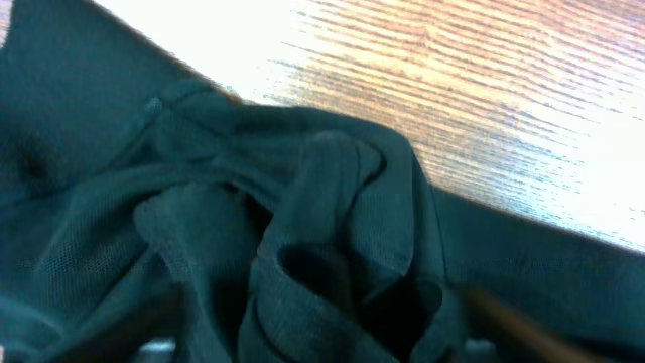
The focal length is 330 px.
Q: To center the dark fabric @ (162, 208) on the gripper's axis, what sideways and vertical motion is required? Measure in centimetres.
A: Left: 5.5 cm, up: 1.5 cm
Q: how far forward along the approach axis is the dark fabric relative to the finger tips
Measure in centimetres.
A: About 2.6 cm
